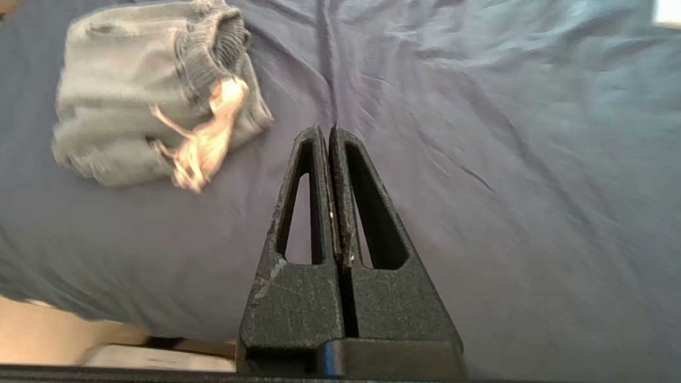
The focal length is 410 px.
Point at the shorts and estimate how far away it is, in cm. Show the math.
Position in the image: (134, 95)
Opposite edges: (56, 110), (251, 66)
Size in the image = sqrt((251 - 56)**2 + (110 - 66)**2) = 200 px
Actual size ~ 24.5 cm
Depth = focal length * actual size / size in the image = 410 * 24.5 / 200 = 50.2 cm
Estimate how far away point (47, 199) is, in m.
0.515
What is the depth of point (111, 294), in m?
0.527
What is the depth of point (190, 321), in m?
0.496
